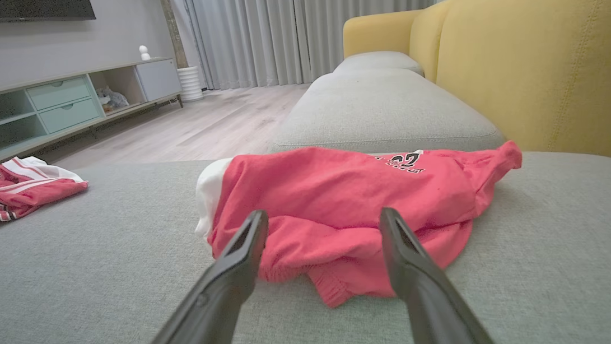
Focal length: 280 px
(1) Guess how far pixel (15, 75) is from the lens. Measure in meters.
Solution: The distance between the camera and pixel (15, 75) comes out to 1.926 m.
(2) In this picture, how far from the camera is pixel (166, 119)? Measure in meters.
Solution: Relative to the camera, pixel (166, 119) sits at a depth of 2.639 m.
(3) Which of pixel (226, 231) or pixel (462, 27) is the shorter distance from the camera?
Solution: Checking pixel (226, 231) against pixel (462, 27), the one with less depth is pixel (226, 231).
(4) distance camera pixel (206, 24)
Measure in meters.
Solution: The z-distance from the camera to pixel (206, 24) is 3.733 m.
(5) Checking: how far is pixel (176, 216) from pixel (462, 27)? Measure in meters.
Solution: The Euclidean distance from pixel (176, 216) to pixel (462, 27) measures 1.185 m.
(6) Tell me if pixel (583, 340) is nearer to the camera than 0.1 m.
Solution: no
